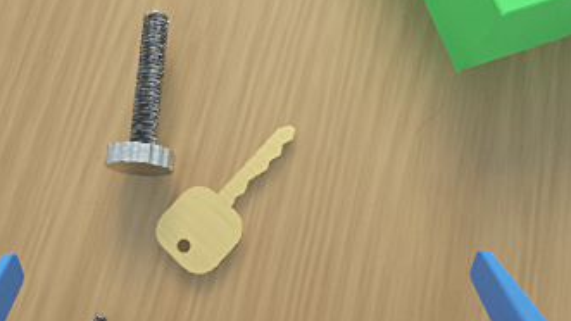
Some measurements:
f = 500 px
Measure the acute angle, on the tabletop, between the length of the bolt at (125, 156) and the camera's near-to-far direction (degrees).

1°

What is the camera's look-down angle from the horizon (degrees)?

76°

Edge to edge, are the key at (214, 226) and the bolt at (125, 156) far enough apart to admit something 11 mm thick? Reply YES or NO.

NO

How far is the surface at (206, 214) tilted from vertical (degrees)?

90°

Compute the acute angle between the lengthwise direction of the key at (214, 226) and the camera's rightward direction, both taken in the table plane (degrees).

49°

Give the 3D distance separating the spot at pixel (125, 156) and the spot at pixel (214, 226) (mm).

32 mm

